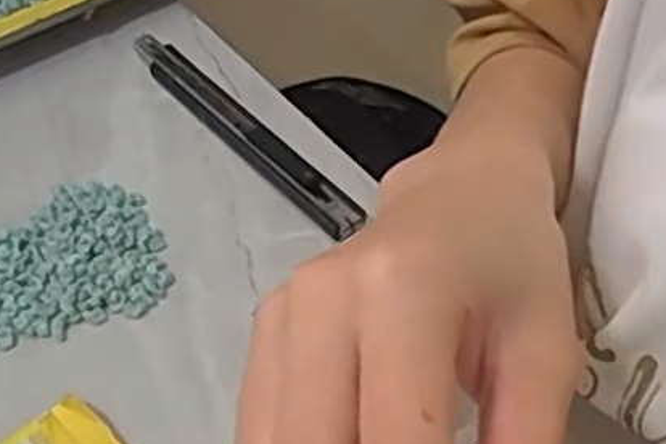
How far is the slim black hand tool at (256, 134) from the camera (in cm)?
39.0
